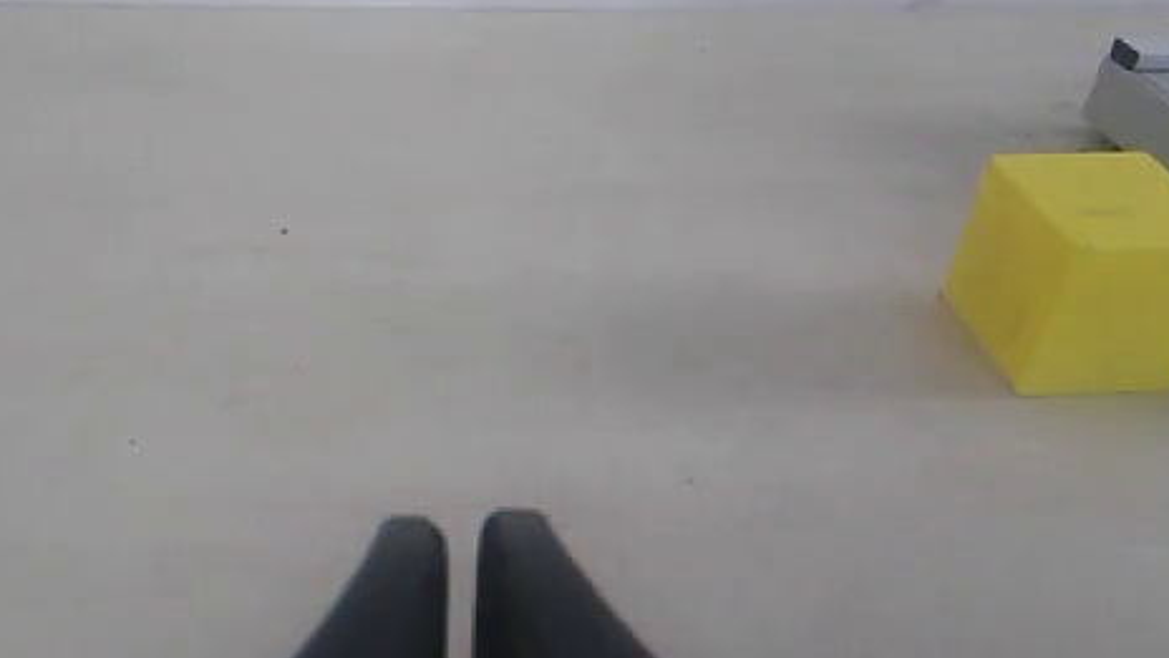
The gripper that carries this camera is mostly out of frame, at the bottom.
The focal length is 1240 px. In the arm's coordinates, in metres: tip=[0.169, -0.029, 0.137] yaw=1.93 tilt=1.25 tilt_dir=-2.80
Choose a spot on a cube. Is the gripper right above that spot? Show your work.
Cube: at (1094, 273)
Spot straight below the gripper: below the image
Offset right in the image: about 0.204 m
Offset up in the image: about 0.243 m
Image right, in the arm's axes = (cos(yaw), sin(yaw)) = (cos(1.93), sin(1.93)) = (-0.352, 0.936)
Image up, in the arm's axes = (-sin(yaw), cos(yaw)) = (-0.936, -0.352)
Move = offset right * image right + offset up * image up = 0.204 * (-0.352, 0.936) + 0.243 * (-0.936, -0.352) = (-0.299, 0.105) m
Goal = tip + move = (0.169, -0.029) + (-0.299, 0.105) = (-0.130, 0.076) m
Distance to move = sqrt((-0.299)^2 + 0.105^2) = 0.317 m
Lined up (within 0.02 m)? 0.317 >= 0.02, so no
